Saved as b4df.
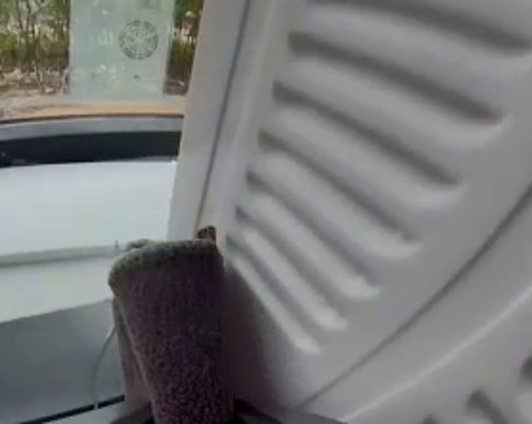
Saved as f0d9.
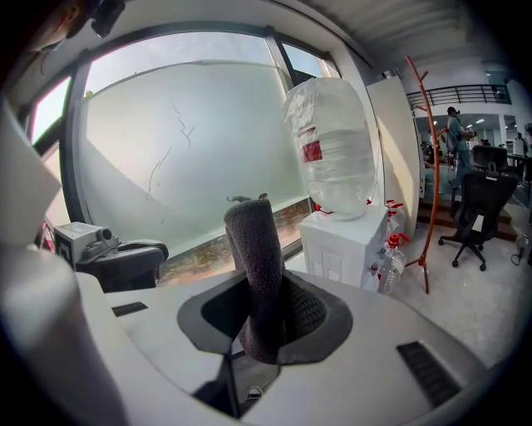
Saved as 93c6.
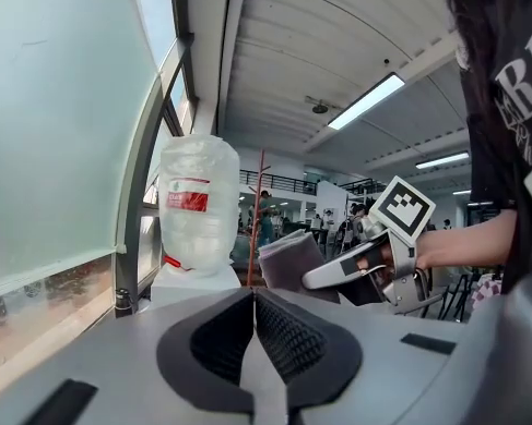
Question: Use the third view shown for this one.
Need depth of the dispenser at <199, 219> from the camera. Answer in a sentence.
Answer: It's roughly 47.6 cm from the lens.

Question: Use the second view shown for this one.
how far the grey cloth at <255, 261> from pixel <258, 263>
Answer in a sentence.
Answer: They're about 0.3 cm apart.

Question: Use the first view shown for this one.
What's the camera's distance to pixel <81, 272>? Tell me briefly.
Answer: 24.5 cm from the camera.

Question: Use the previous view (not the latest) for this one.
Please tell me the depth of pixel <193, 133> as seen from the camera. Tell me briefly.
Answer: 62.4 cm from the camera.

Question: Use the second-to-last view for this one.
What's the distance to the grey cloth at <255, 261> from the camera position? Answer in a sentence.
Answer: Its depth is about 8.4 cm.

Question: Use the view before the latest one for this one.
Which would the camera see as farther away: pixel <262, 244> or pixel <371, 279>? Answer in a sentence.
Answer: Pixel <371, 279> is the farther one.

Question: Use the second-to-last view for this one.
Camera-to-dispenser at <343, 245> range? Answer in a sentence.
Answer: I'd estimate 35.6 cm.

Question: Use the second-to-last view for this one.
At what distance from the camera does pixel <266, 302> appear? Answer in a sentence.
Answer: The depth is 8.6 cm.

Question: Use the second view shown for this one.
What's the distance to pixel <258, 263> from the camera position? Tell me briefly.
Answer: Looks like 8.4 cm.

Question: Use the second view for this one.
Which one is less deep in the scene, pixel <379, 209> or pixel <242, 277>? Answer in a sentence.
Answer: Pixel <242, 277> is closest.

